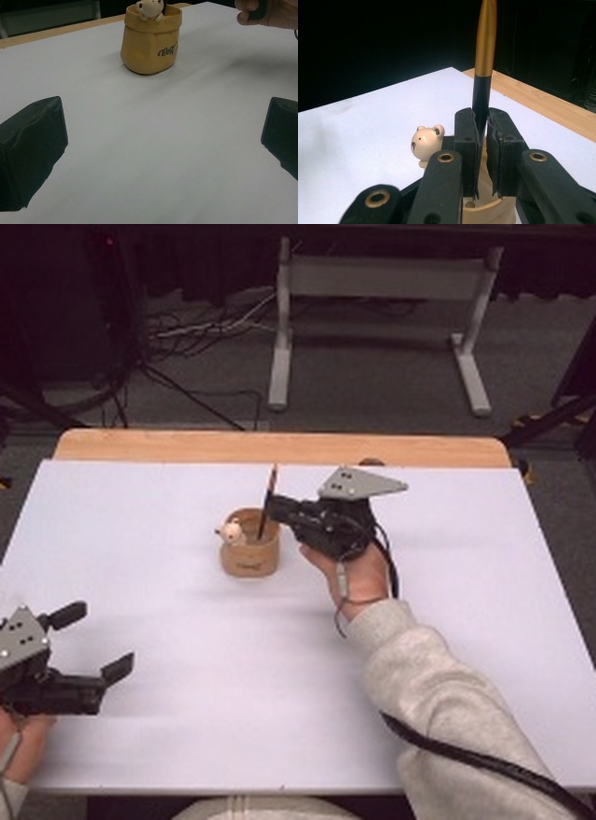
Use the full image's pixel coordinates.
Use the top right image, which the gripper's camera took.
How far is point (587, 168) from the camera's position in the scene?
225 millimetres

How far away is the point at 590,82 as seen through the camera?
4.185 ft

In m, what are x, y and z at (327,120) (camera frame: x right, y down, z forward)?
(-0.211, 0.016, 0.374)

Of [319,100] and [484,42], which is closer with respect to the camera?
[484,42]

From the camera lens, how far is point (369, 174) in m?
0.260

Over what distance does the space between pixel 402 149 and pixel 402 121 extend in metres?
0.069

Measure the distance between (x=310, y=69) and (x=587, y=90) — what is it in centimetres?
155.0

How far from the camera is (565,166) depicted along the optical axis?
0.759 feet

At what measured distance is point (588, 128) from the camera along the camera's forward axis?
309 mm

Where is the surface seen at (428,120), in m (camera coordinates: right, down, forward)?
(-0.030, 0.015, 0.344)

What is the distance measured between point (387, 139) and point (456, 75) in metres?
0.246

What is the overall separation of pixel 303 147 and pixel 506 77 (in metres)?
0.424

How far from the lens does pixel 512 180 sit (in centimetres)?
7.6

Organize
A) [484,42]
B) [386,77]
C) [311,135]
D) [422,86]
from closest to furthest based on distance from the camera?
[484,42]
[311,135]
[422,86]
[386,77]

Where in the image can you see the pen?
(483, 61)

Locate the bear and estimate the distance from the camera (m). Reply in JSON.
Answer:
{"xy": [427, 143], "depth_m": 0.147}

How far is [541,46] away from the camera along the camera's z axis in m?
1.390

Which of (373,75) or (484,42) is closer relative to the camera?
(484,42)

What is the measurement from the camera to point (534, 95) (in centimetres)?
40.9
